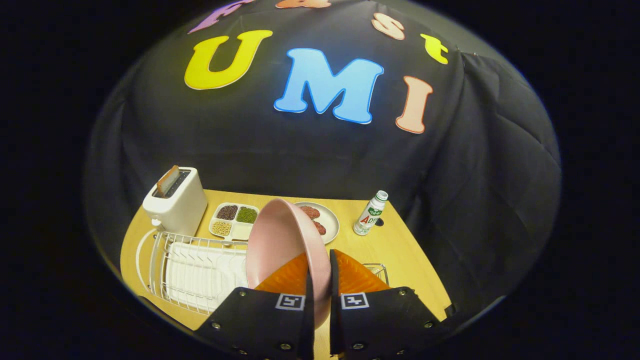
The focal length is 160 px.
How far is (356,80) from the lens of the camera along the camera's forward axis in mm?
441

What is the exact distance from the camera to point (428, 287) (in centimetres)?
35.8

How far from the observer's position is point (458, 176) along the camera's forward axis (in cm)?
61.3

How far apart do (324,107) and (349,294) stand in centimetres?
56.2

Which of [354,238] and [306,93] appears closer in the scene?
[306,93]

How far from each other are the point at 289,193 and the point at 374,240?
0.399 meters

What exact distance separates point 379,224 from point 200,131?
806 mm

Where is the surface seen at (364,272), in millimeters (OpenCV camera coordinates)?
(27, 67, 95)

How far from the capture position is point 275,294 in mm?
64

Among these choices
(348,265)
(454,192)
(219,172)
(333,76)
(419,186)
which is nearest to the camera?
(348,265)

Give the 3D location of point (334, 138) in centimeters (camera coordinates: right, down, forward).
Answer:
(3.6, -20.0, 56.8)

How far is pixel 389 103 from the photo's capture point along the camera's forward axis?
20.11 inches

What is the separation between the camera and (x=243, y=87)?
388 mm

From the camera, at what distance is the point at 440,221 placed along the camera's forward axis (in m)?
0.697

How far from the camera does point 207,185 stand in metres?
0.560

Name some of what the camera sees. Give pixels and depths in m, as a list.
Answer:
- yellow wooden table [400, 250]: 0.509 m

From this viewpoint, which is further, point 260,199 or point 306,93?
point 260,199

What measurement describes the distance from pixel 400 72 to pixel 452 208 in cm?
75.7
